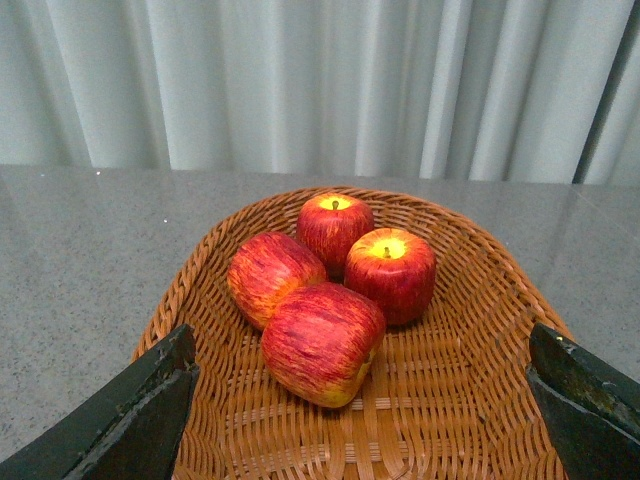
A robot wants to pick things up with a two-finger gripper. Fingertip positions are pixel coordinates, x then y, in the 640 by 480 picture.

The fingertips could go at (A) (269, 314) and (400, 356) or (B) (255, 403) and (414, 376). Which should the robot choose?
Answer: A

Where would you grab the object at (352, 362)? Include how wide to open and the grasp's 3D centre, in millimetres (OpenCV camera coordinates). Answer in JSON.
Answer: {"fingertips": [[248, 339], [398, 343]], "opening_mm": 90, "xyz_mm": [2, 58, 240]}

